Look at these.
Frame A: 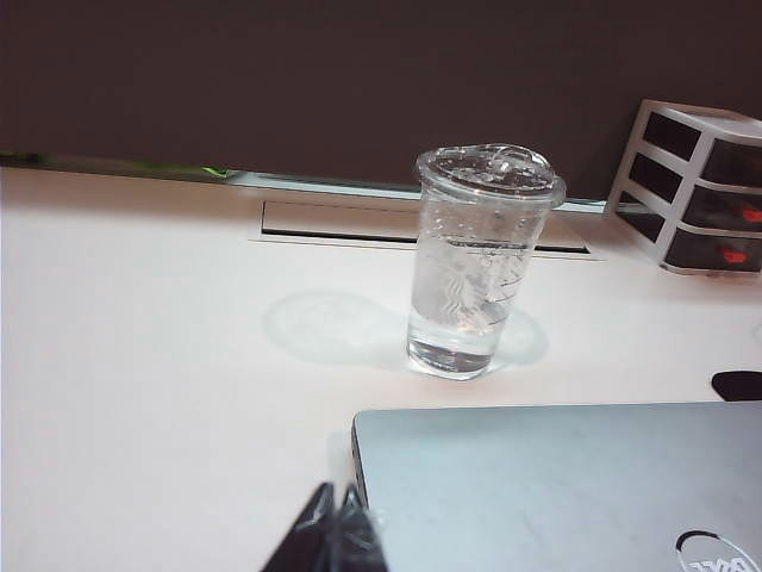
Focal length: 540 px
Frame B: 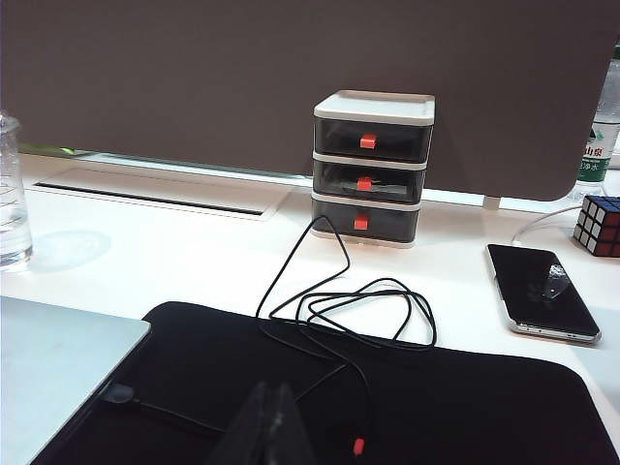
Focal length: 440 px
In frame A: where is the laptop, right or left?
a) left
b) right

b) right

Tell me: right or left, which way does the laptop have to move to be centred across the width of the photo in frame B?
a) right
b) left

a) right

